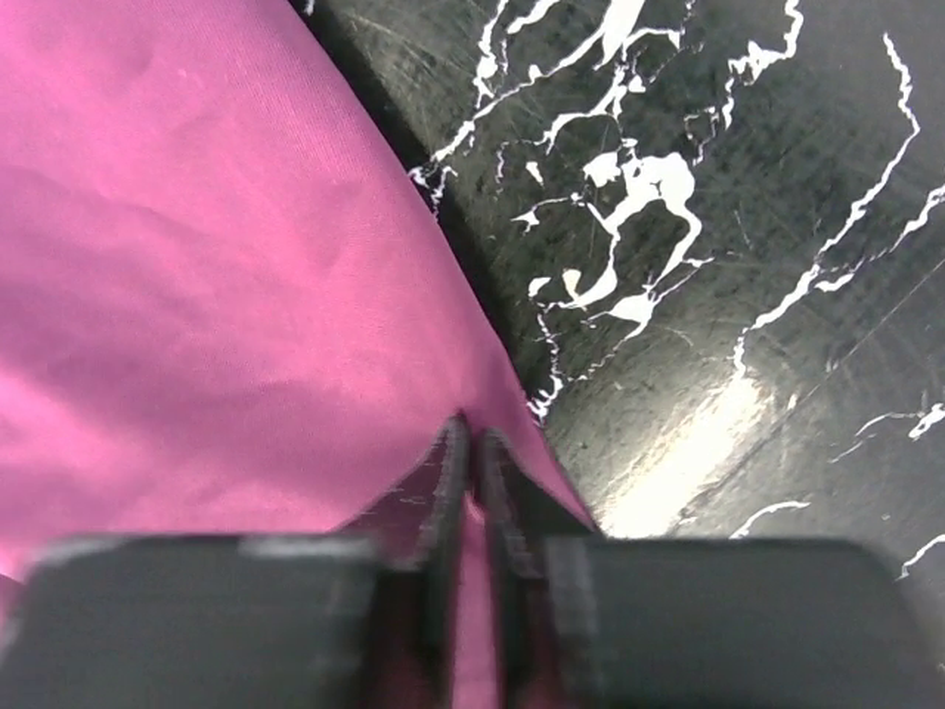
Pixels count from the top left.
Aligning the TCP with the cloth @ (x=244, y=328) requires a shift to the left.
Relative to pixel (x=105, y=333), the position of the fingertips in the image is lower.
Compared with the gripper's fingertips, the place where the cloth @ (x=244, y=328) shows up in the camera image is higher.
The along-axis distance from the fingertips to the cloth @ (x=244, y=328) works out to 0.019 m.
